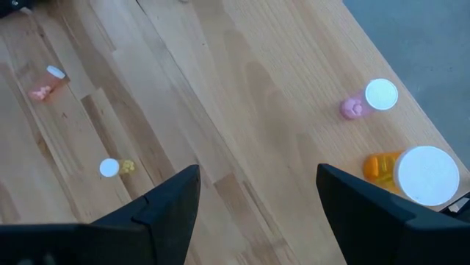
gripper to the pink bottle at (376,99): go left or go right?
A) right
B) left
A
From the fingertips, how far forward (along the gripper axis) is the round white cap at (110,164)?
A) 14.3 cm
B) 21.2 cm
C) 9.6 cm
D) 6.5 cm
B
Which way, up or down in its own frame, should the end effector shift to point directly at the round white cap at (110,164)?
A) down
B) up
A
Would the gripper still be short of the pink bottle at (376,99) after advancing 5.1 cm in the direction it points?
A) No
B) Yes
B
